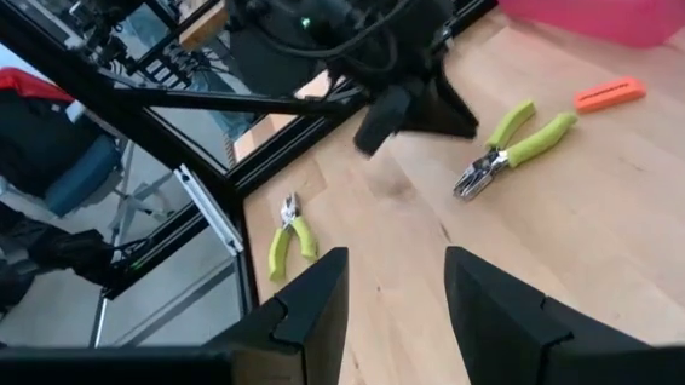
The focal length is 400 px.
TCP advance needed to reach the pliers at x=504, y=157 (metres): 0.285
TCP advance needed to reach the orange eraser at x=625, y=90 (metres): 0.287
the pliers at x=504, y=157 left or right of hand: right
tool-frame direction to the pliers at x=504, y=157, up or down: down
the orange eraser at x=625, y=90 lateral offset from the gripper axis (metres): right by 0.237
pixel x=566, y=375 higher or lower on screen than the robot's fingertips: lower
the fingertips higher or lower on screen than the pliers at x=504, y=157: lower
